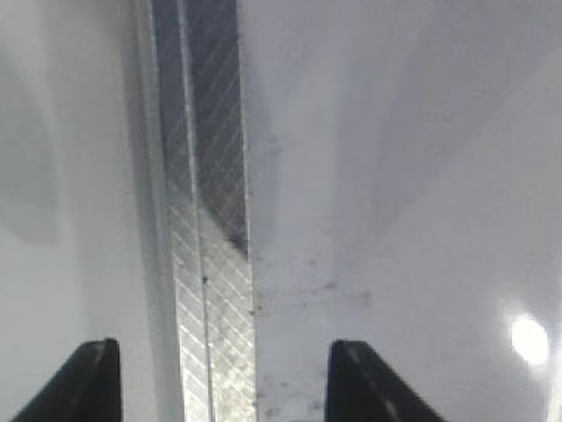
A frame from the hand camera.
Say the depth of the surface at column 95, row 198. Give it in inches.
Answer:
Roughly 5.3in.
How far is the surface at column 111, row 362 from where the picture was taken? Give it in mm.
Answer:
106mm or so.
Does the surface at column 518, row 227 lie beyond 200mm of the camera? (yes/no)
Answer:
No
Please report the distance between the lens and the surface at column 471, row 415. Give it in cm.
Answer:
18.4cm from the camera.
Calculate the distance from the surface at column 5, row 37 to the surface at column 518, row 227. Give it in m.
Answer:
Around 0.115m.
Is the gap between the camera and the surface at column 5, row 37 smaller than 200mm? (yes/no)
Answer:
Yes
